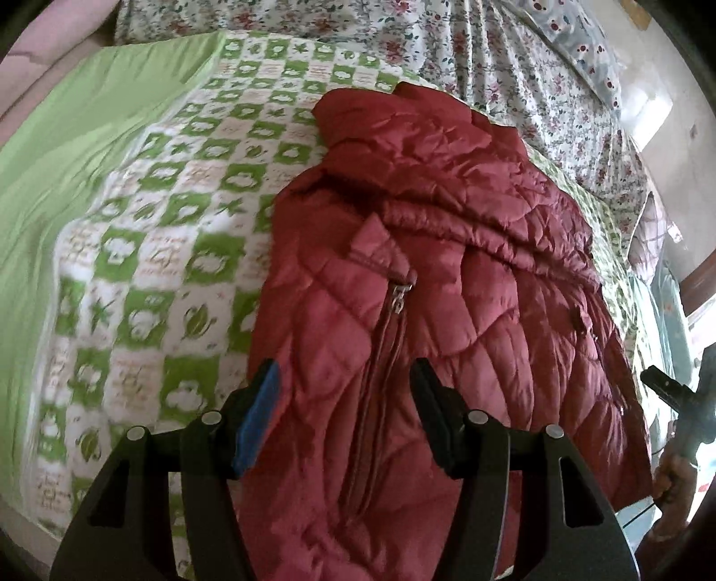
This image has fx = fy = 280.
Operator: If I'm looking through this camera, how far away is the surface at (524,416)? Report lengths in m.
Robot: 0.184 m
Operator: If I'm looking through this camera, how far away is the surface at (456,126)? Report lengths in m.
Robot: 0.240 m
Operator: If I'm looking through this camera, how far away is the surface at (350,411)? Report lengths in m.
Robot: 0.139 m
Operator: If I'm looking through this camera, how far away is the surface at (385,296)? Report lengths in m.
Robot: 0.186 m
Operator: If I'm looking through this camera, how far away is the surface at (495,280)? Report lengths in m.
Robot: 0.229 m
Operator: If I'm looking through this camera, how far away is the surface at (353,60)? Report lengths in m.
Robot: 0.351 m
